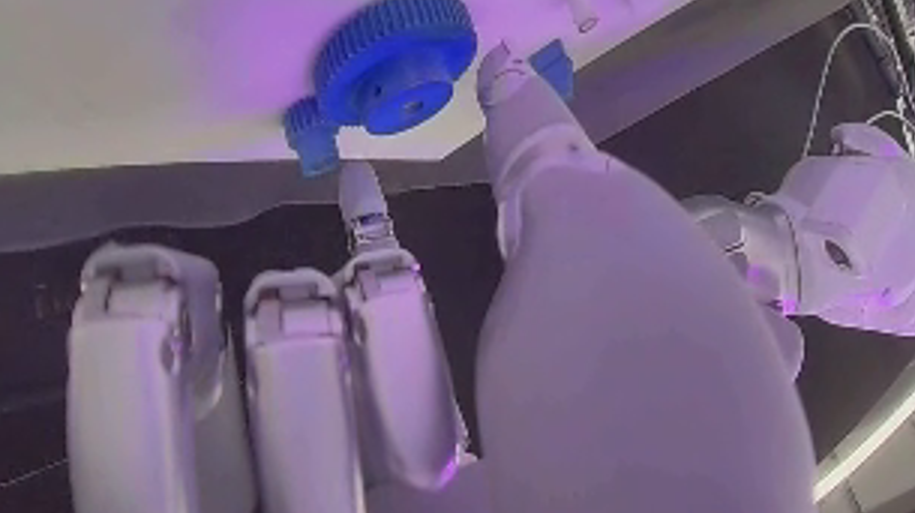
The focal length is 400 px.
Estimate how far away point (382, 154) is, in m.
0.241
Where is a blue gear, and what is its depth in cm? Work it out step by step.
Position in the image: (391, 64)
Edge pixels: (315, 90), (474, 37)
Apparent size = √((474 − 315)² + (90 − 37)²) = 168 px
Actual size ≈ 5.6 cm
Depth = focal length × actual size ÷ apparent size = 400 × 5.6 ÷ 168 = 13.3 cm
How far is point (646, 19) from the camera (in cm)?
21.7
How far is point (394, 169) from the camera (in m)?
0.283
